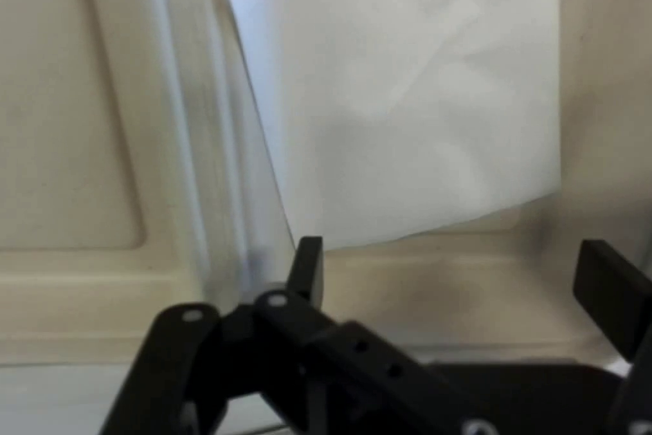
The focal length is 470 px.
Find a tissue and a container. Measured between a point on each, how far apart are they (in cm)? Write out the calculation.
Tissue: pixel (420, 113), depth: about 18.3 cm
Container: pixel (41, 165), depth: about 17.9 cm
Difference across the image: about 14.6 cm
Depth difference = 18.3 - 17.9 = 0.4 cm
Total distance = sqrt(difference across the image^2 + depth difference^2) = sqrt(14.6^2 + 0.4^2) = 14.6 cm
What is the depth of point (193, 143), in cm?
14.9
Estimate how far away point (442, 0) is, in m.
0.164
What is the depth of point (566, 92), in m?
0.184
